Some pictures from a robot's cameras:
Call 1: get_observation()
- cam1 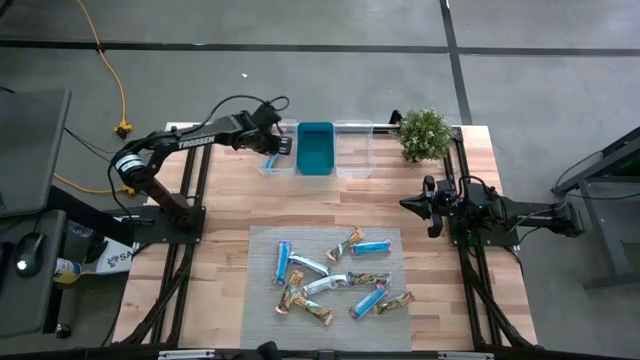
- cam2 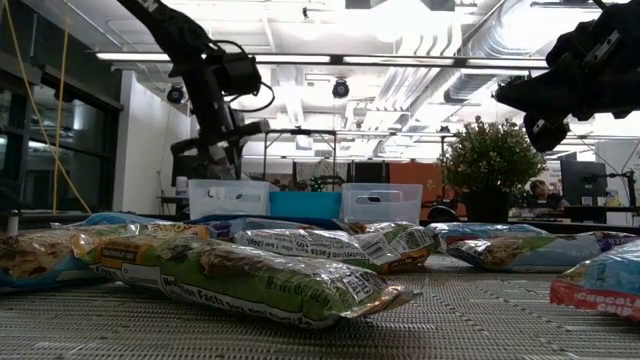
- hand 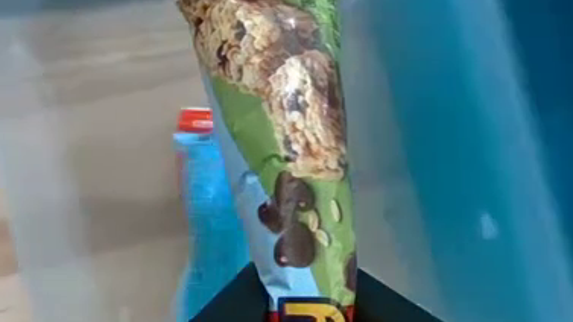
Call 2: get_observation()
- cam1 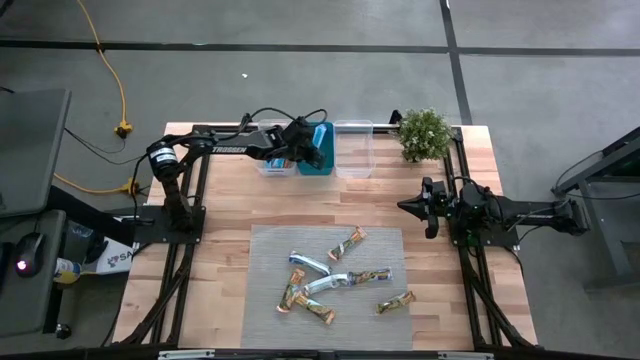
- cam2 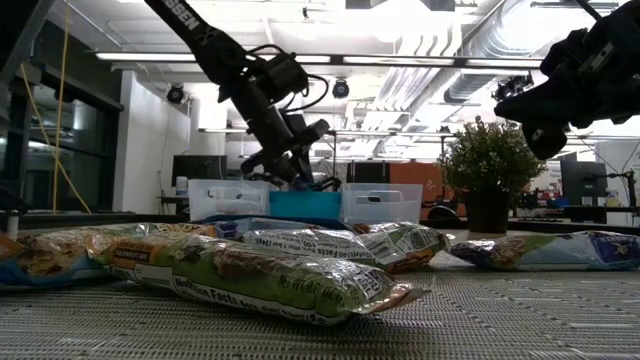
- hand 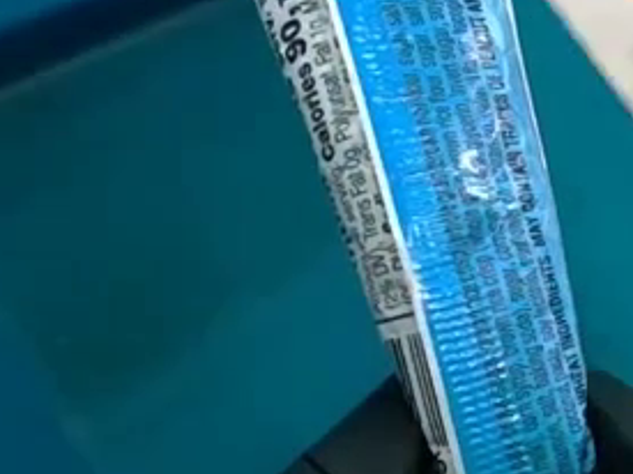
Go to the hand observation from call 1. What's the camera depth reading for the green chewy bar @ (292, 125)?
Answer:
0.086 m
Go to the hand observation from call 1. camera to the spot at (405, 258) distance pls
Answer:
0.210 m
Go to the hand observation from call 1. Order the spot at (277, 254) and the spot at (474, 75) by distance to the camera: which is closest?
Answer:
the spot at (277, 254)
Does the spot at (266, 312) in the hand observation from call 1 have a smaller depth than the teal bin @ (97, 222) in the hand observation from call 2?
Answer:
yes
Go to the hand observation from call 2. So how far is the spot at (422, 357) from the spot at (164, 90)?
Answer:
0.141 m
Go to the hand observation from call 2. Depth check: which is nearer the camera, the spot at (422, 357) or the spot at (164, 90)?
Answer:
the spot at (422, 357)
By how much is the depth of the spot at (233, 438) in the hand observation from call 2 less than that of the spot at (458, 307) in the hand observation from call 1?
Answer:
0.035 m
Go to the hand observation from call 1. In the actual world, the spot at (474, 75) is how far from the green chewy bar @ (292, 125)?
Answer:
0.172 m
